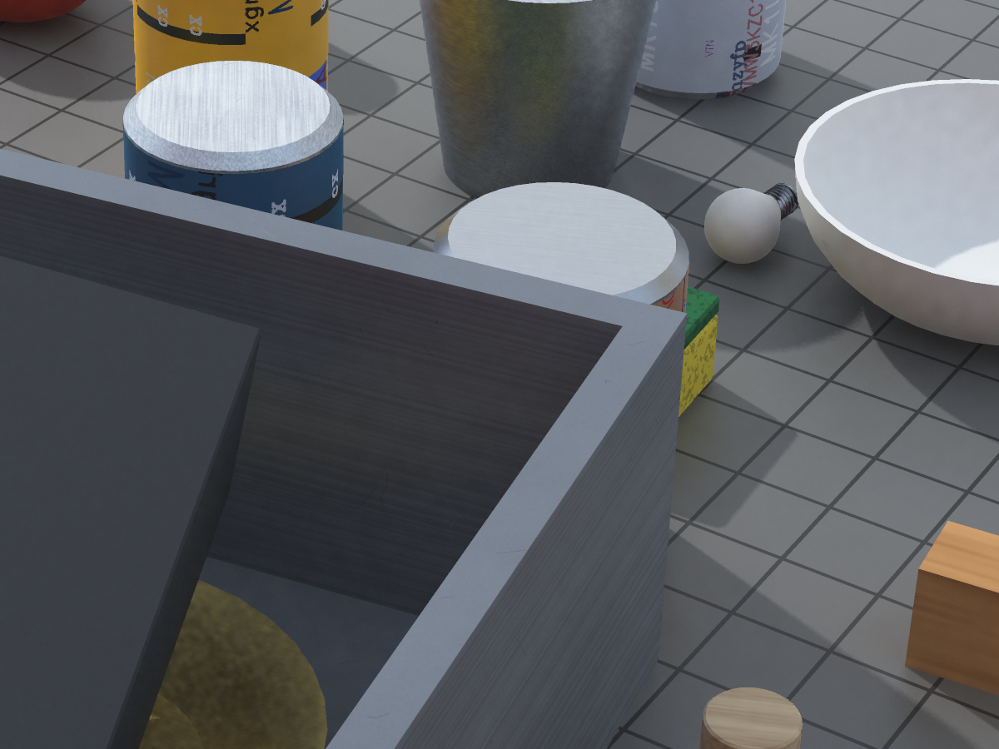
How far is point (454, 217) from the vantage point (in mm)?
871

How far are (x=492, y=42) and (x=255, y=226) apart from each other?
0.230 m

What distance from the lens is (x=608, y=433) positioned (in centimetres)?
76.5

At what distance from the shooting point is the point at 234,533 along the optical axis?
35.35 inches

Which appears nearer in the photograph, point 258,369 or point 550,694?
point 550,694

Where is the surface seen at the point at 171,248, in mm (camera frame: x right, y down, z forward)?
(-93, -36, 851)

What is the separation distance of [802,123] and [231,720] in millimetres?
426

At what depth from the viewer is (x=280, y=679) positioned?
834mm

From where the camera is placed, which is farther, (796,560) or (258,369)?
(796,560)

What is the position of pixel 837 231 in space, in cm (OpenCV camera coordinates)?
(11.3, -4.8, 100.1)

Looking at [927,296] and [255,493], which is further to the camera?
[927,296]

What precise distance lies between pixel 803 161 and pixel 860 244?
0.059 m

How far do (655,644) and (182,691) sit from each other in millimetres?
138

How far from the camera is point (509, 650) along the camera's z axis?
0.726 metres

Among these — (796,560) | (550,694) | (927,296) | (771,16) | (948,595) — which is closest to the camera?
(550,694)

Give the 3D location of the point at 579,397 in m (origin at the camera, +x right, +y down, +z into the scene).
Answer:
(0.021, 0.006, 0.776)

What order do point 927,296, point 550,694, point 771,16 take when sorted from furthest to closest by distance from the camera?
point 771,16 > point 927,296 > point 550,694

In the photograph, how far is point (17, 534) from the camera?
0.739 m

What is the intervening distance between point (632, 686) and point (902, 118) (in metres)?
0.317

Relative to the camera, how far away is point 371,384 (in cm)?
84.9

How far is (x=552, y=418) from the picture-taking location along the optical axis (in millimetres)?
830

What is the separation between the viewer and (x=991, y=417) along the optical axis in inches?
39.04

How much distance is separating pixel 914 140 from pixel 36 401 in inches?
17.02
